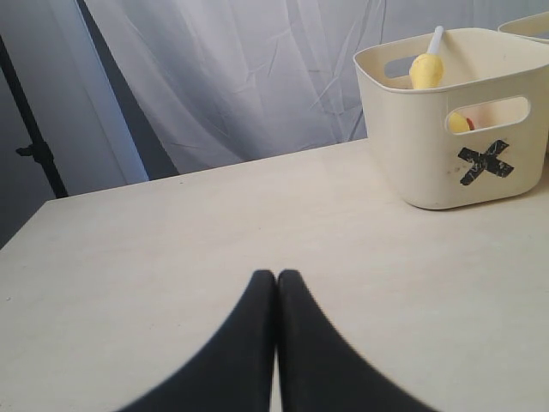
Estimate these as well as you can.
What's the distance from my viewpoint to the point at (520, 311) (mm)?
~338 millimeters.
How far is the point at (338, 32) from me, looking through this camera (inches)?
~29.5 inches.
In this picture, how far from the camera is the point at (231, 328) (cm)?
~8.5 centimeters.
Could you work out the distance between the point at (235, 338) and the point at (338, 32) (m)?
~0.743 meters.
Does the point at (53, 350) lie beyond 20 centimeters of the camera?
Yep.
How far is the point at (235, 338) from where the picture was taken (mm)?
~81 millimeters.
